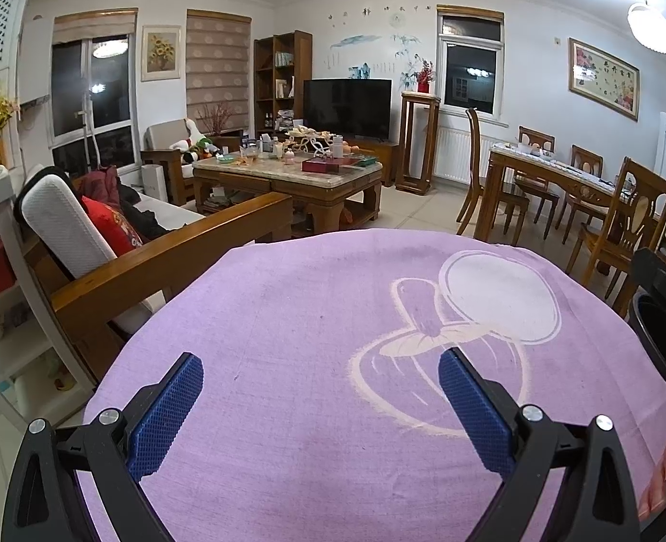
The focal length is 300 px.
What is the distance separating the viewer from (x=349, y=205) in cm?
247.8

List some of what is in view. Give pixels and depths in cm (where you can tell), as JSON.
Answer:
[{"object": "black bin", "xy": [663, 329]}, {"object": "purple cloth", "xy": [307, 334], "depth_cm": 32.2}]

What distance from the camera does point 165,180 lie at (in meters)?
2.808

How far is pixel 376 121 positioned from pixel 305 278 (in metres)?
3.463

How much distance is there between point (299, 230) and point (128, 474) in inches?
81.69

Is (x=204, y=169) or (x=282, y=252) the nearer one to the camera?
(x=282, y=252)

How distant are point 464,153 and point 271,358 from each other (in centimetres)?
374.3

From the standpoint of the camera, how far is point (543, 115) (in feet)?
8.144

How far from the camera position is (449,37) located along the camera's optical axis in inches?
104.88

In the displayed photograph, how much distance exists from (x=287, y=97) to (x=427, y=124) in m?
2.079

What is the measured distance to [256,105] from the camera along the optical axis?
407.3 cm

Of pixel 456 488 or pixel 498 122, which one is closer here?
pixel 456 488

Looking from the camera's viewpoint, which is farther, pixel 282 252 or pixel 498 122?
pixel 498 122

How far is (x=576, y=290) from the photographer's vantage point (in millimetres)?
367

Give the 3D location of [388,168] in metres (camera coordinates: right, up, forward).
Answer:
(0.674, 1.222, 3.352)

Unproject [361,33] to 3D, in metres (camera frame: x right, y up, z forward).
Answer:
(0.431, 3.261, 3.098)

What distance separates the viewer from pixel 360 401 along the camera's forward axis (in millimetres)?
249

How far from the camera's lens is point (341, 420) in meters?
0.231
